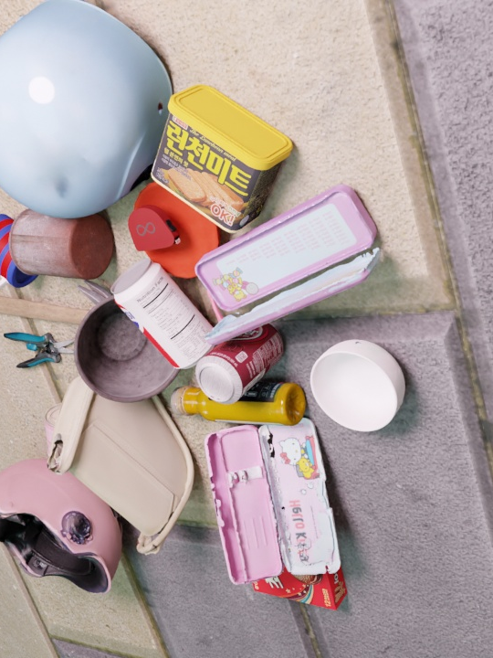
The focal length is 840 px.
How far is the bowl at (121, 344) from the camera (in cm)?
109.3
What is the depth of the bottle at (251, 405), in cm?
107.4
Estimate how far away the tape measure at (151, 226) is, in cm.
98.7
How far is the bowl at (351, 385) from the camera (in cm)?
94.8
